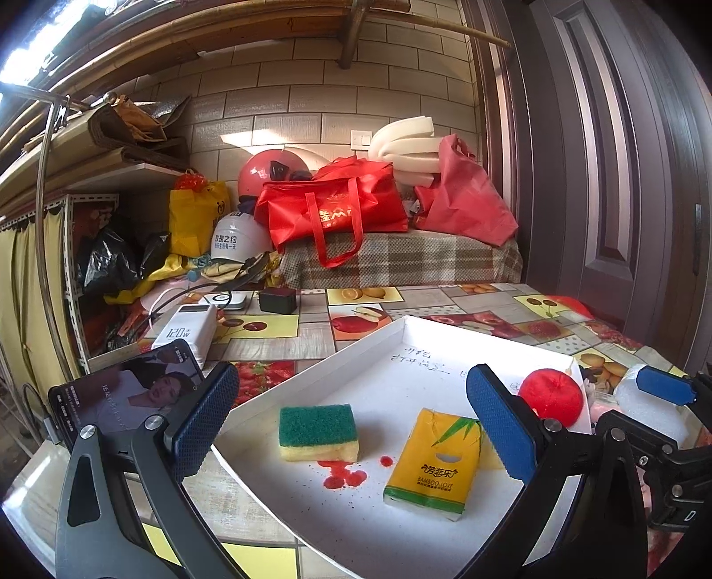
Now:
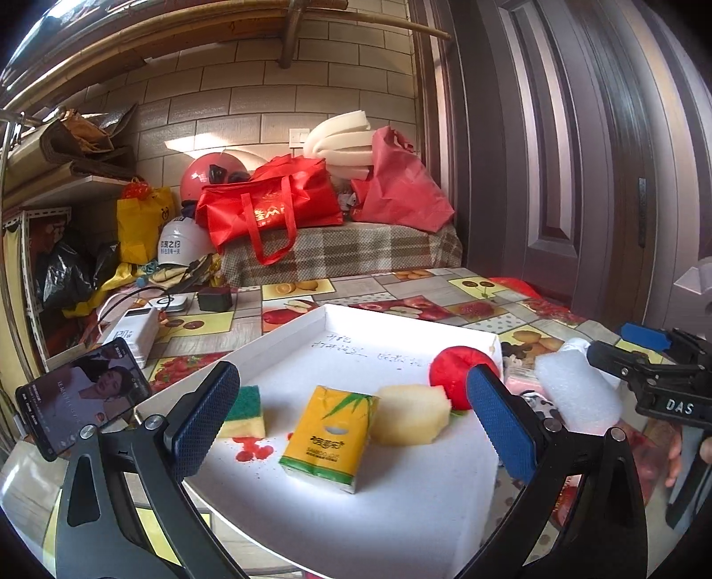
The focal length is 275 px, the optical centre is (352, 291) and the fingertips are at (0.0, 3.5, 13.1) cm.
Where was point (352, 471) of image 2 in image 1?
[464, 500]
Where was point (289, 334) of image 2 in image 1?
[370, 346]
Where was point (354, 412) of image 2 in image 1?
[466, 438]
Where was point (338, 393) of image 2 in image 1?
[447, 417]
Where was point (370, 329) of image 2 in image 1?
[453, 345]
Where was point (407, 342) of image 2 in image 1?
[488, 360]
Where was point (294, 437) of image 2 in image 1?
[398, 463]
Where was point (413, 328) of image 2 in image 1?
[496, 346]
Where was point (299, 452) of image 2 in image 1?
[409, 482]
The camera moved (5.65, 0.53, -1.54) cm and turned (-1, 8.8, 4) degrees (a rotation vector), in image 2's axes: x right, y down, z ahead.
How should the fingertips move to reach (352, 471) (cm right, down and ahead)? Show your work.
Same point in image 1: (464, 500)
Lens distortion: too large to triangulate
Estimated depth ≈ 14.5 cm
Right of the camera ≈ 0.0 cm
Down from the camera ≈ 11.2 cm
Offset = (right, down, depth) - fingertips = (0.0, 11.2, 14.5) - (0.0, 3.5, 13.1) = (0.0, 7.7, 1.4) cm
Is that point where the fingertips would close? no
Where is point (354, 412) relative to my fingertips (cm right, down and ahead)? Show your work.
Same point in image 1: (466, 438)
Lens distortion: too large to triangulate
Estimated depth ≈ 18.0 cm
Right of the camera ≈ 0.1 cm
Down from the camera ≈ 8.4 cm
Offset = (right, down, depth) - fingertips = (0.1, 8.4, 18.0) - (0.0, 3.5, 13.1) = (0.1, 4.9, 4.9) cm
Is that point where the fingertips would close? no
